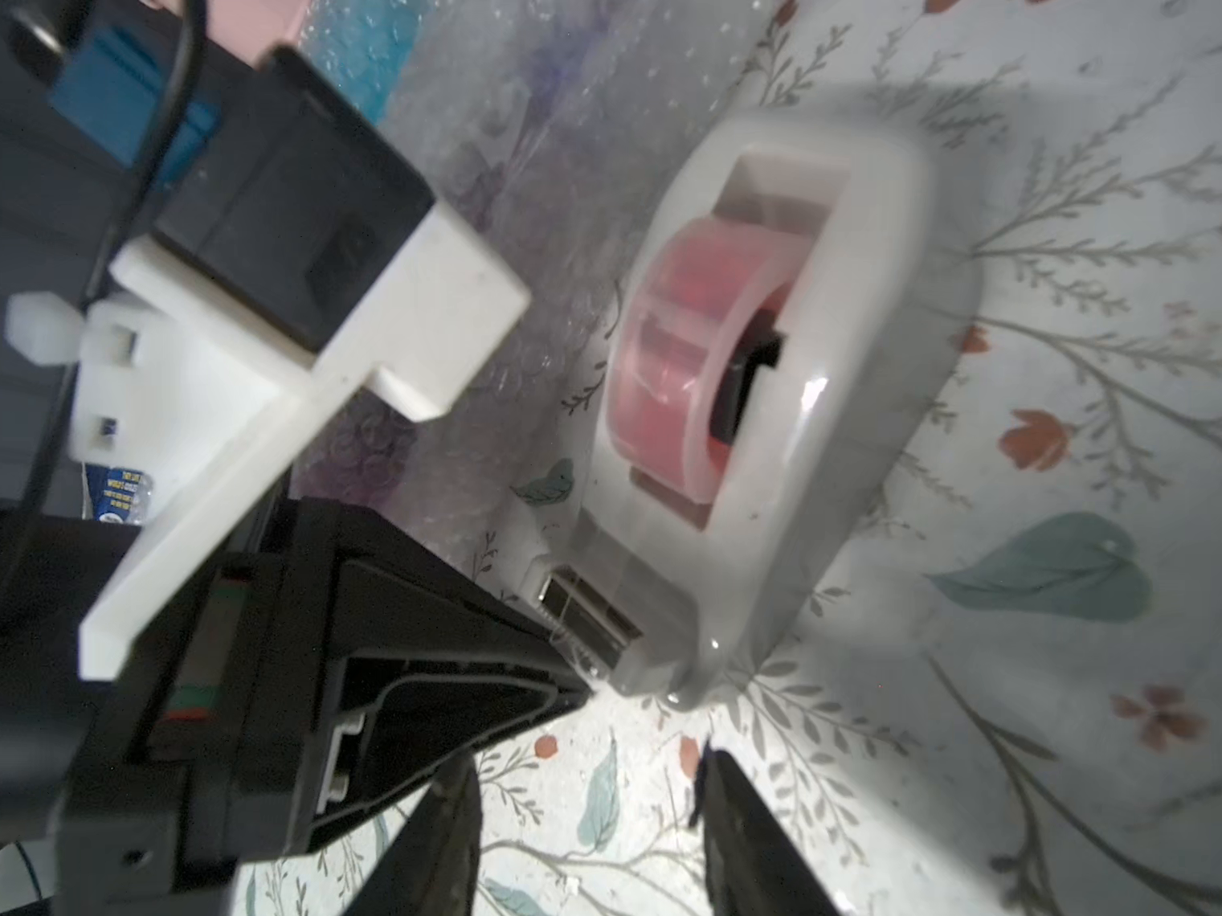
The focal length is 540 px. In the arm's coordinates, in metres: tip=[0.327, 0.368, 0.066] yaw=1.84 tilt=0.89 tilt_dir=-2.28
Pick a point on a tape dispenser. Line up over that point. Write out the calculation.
Tape dispenser: pixel (790, 468)
Spot straight below the gripper: (722, 732)
Offset right in the picture ≈ 0.034 m
Offset up in the picture ≈ 0.050 m
Picture right, in the arm's axes = (cos(yaw), sin(yaw)) = (cos(1.84), sin(1.84)) = (-0.266, 0.964)
Picture up, in the arm's axes = (-sin(yaw), cos(yaw)) = (-0.964, -0.266)
Move = offset right * picture right + offset up * picture up = 0.034 * (-0.266, 0.964) + 0.050 * (-0.964, -0.266) = (-0.057, 0.019) m
Goal = tip + move = (0.327, 0.368) + (-0.057, 0.019) = (0.270, 0.387) m
Distance to move = sqrt((-0.057)^2 + 0.019^2) = 0.060 m
Lined up before moving (within 0.02 m)? 0.060 >= 0.02, so no
